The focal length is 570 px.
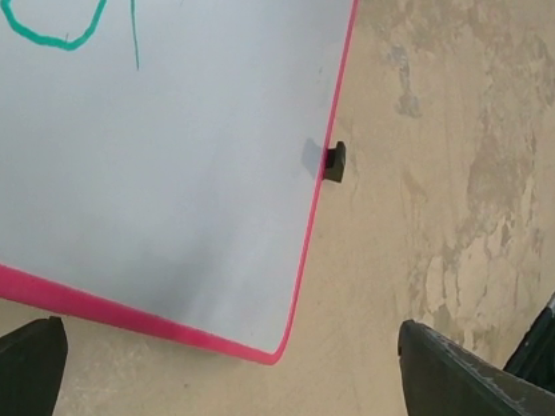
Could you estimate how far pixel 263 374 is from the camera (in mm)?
323

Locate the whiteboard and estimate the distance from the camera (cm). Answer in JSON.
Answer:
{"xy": [84, 155], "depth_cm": 12.0}

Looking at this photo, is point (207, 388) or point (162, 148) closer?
point (162, 148)

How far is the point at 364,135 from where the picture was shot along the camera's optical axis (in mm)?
405

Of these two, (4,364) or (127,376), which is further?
(127,376)

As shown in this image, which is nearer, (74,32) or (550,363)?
(74,32)

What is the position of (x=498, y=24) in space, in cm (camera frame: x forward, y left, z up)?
(55.4, -20.7, 17.2)

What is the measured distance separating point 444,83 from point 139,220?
39.3cm

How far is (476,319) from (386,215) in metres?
0.145

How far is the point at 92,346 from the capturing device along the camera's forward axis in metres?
0.258

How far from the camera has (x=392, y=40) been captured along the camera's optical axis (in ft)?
1.440

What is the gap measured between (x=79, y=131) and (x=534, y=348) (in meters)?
0.523

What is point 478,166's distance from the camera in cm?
50.5

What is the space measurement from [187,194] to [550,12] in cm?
60.6

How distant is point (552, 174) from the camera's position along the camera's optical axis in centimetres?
60.8

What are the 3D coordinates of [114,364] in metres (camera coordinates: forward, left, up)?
(0.263, 0.077, -0.074)

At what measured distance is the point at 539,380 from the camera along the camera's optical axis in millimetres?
519

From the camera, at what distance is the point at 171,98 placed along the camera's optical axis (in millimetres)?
153
